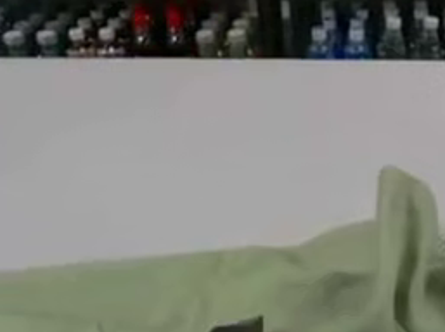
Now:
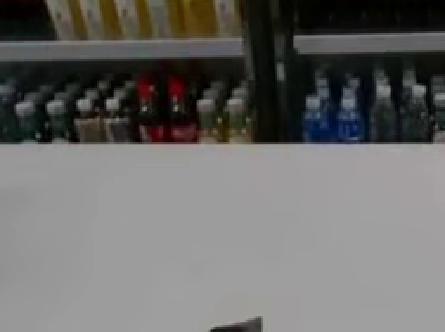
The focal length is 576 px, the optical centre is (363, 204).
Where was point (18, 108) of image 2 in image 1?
[6, 37]
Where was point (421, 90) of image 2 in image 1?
[433, 23]
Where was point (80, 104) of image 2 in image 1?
[72, 34]
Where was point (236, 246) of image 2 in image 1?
[240, 164]
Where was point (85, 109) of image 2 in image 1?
[78, 39]
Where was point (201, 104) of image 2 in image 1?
[200, 35]
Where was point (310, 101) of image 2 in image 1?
[316, 33]
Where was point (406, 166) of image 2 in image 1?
[427, 84]
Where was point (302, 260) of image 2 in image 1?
[314, 179]
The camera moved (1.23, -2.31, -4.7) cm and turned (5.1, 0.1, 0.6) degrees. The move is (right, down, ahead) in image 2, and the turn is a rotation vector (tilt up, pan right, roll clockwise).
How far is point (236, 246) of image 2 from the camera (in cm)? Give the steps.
Same point in image 1: (240, 164)
Lens distortion: small
Without the rotation = (240, 164) rotated by (-5.1, -0.1, -0.6) degrees = (239, 217)
Disparity in y = 217 − 246 = -29 px
Pixels from centre = 217 − 204 = 13 px
Depth = (focal length × move down − pixels from centre × move ahead) / disparity = (576 × (-2.31) − 13 × (-4.7)) / (-29) = (-1330.56 − (-61.1)) / (-29) = -1269.46 / (-29) = 43.8 cm
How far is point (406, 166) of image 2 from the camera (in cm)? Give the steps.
Same point in image 1: (427, 84)
Lens distortion: small
Without the rotation = (427, 84) rotated by (-5.1, -0.1, -0.6) degrees = (424, 136)
Disparity in y = 136 − 166 = -30 px
Pixels from centre = 136 − 204 = -68 px
Depth = (focal length × move down − pixels from centre × move ahead) / disparity = (576 × (-2.31) − (-68) × (-4.7)) / (-30) = (-1330.56 − 319.6) / (-30) = -1650.16 / (-30) = 55.0 cm
